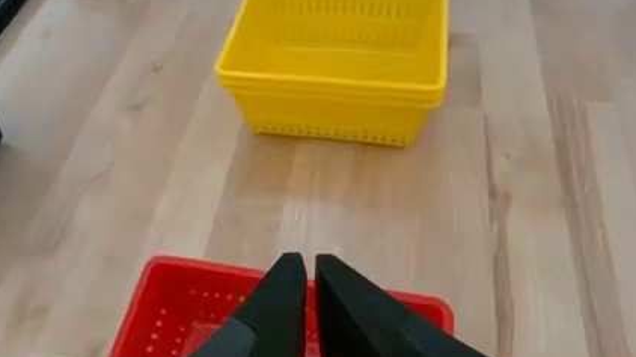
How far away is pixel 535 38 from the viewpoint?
44.8cm

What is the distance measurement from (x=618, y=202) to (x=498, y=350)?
0.454 feet

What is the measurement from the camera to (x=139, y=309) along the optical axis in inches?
9.36

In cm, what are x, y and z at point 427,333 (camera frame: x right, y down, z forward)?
(1.5, 2.2, 6.9)

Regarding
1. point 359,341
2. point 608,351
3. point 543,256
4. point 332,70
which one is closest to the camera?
point 359,341

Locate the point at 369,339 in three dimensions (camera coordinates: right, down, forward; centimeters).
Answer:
(0.7, 2.2, 6.7)

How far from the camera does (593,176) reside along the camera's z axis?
358mm

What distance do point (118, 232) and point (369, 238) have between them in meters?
0.179

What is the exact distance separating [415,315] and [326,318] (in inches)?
0.83

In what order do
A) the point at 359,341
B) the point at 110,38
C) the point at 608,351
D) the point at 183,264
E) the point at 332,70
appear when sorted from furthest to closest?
1. the point at 110,38
2. the point at 332,70
3. the point at 608,351
4. the point at 183,264
5. the point at 359,341

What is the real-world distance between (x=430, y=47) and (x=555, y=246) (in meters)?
0.162

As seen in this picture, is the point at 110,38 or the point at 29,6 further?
the point at 29,6

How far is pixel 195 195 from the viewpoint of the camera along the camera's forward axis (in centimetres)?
35.8

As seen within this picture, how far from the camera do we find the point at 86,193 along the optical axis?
14.26 inches

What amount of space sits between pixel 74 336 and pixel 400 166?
0.253m

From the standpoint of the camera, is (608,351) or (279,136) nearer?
(608,351)

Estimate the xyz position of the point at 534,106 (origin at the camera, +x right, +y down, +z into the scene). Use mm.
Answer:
(166, -56, 399)

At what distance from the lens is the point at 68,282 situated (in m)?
0.316

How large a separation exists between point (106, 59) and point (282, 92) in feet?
0.743

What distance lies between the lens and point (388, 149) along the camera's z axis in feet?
1.241

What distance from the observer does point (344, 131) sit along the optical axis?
37.3 cm

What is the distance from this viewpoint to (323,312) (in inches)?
3.61
